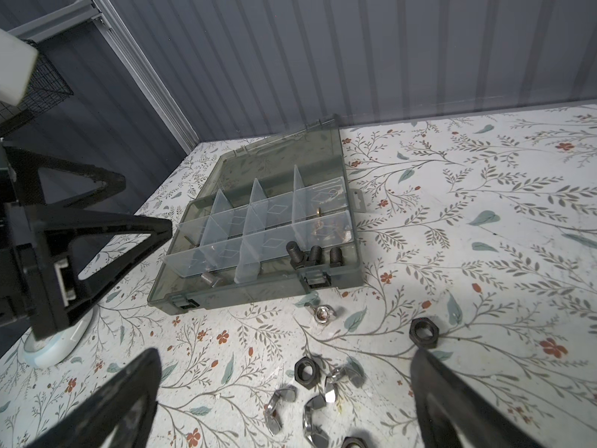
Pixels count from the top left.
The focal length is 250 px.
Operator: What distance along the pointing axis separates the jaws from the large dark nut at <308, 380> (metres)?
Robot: 0.092 m or so.
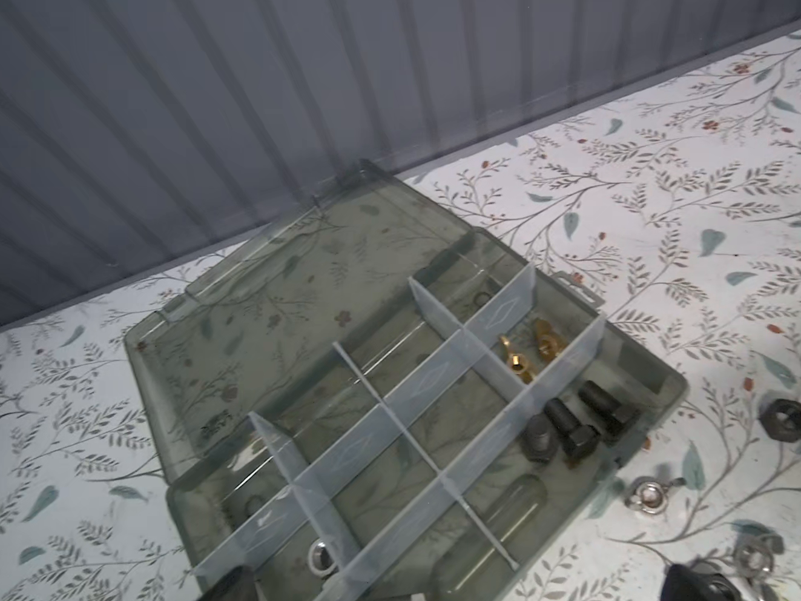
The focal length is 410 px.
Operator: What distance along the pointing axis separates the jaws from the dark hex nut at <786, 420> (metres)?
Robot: 0.158 m or so.
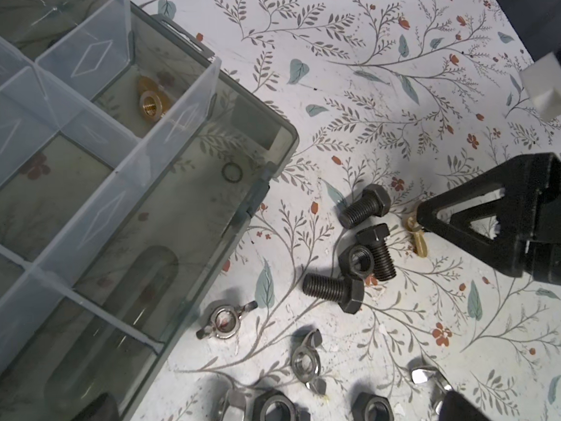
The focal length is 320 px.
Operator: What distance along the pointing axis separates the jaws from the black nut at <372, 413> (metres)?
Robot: 0.078 m or so.
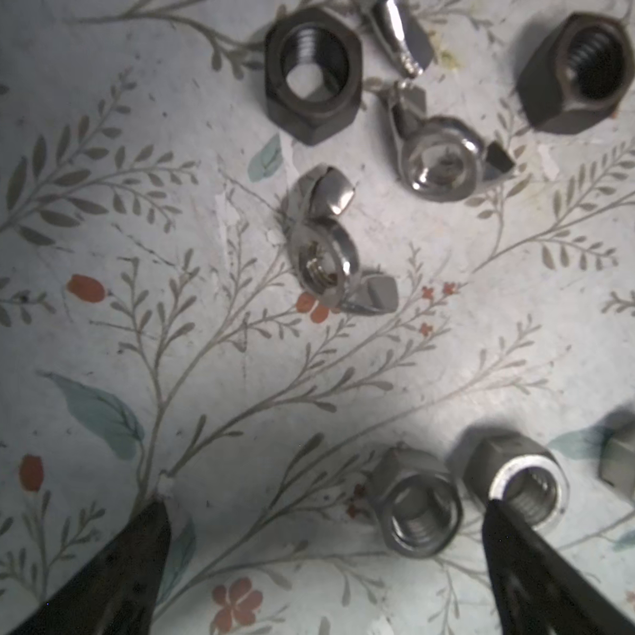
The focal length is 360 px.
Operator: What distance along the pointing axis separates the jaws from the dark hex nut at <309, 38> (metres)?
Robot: 0.042 m or so.
